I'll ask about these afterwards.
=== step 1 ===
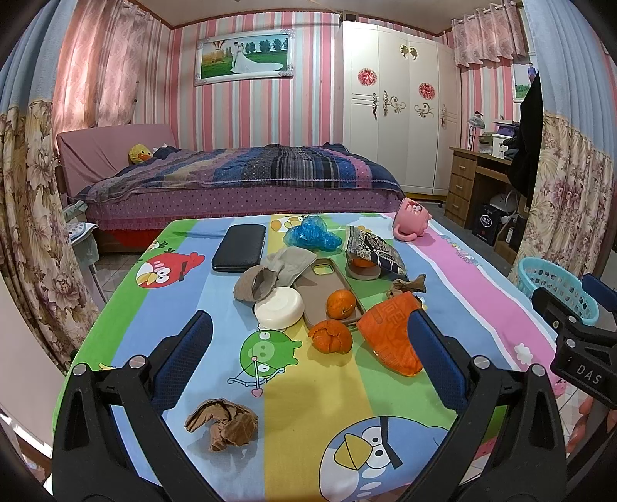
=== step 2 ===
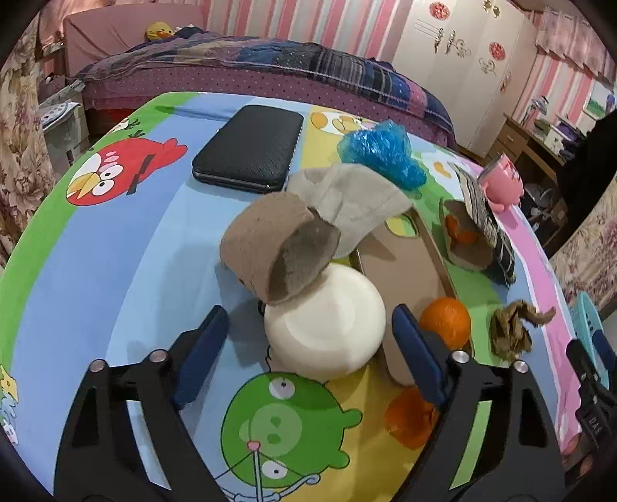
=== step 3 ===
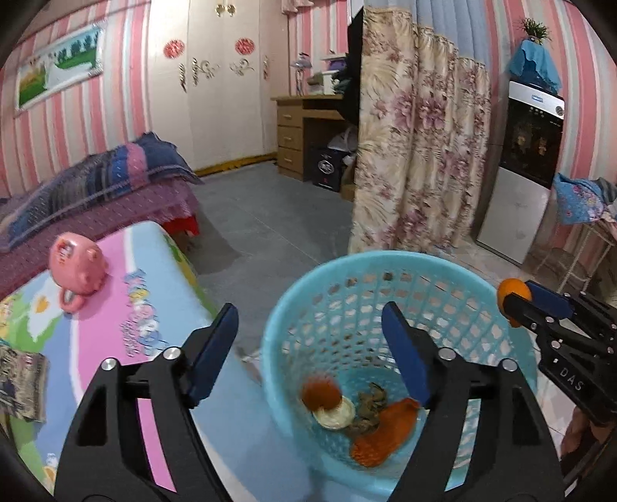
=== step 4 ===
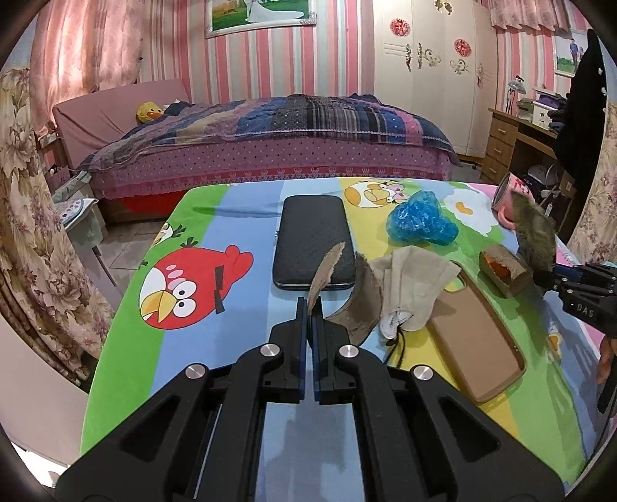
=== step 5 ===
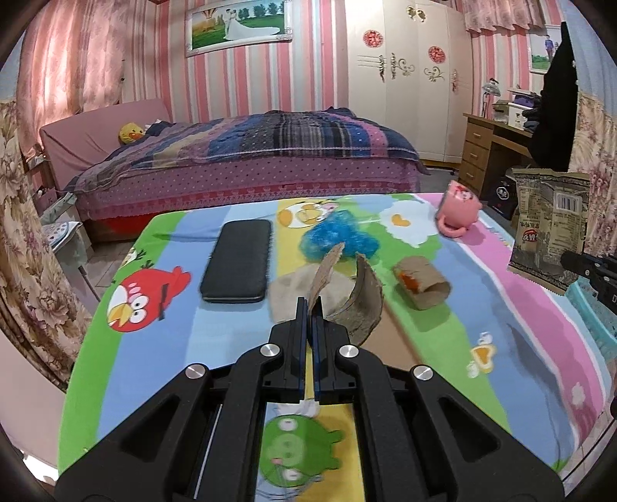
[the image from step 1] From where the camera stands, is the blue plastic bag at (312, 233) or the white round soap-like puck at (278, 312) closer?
the white round soap-like puck

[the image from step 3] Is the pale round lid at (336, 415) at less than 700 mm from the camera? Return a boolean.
true

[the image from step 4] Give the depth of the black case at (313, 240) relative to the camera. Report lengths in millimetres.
253 mm

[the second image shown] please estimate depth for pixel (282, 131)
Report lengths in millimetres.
227 mm

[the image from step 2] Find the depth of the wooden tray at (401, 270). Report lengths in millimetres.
161 mm

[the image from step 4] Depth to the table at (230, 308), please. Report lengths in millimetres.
203 mm

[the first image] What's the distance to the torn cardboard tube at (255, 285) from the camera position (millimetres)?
290 mm

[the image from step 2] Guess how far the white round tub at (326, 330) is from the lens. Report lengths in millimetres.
103 mm

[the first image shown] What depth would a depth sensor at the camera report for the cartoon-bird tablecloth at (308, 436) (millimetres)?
152 mm

